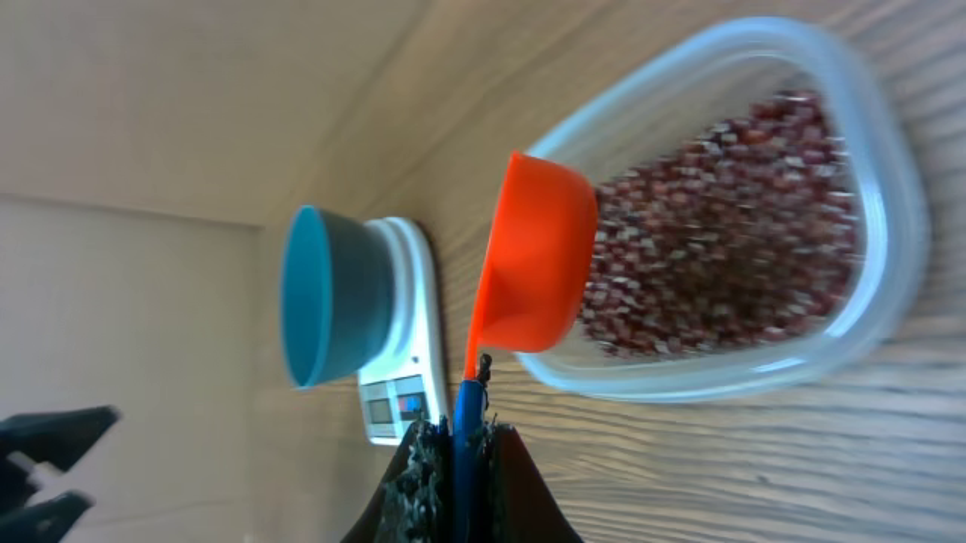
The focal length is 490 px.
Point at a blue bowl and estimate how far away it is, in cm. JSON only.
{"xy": [337, 269], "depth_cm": 38.6}
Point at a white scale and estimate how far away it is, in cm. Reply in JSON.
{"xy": [400, 377], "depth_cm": 45.0}
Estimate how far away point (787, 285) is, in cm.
18.2
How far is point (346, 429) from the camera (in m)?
0.618
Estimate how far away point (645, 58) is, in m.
0.272
